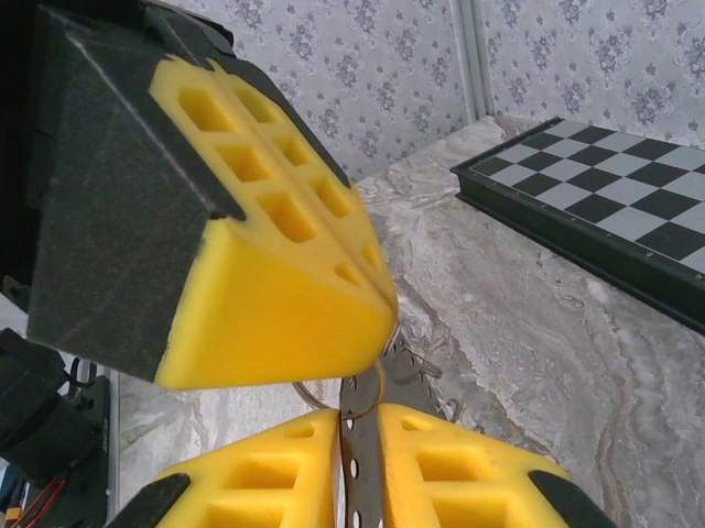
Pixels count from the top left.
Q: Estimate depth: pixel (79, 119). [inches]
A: Around 2.5 inches.
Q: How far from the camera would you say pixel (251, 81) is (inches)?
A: Somewhere near 3.9 inches.
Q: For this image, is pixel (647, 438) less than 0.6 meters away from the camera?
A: yes
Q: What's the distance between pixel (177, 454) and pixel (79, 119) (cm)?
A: About 39.3 centimeters apart.
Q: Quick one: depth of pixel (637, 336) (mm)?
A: I'd estimate 338 millimeters.
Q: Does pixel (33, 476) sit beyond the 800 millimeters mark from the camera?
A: no
